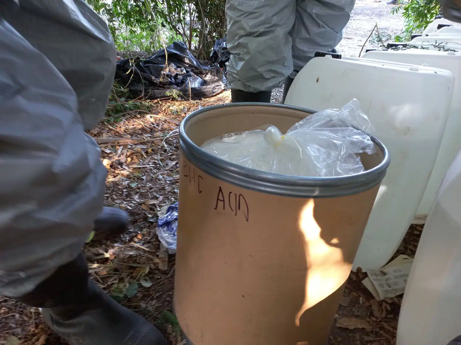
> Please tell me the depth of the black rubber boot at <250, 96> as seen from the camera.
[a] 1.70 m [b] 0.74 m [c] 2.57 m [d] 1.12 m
a
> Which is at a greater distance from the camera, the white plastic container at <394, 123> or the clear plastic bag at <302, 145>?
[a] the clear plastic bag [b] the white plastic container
b
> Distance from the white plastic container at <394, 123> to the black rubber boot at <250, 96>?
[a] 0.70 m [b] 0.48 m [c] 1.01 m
a
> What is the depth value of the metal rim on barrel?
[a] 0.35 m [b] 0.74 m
b
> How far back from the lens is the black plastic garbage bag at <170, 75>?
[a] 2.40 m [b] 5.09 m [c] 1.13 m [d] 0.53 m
a
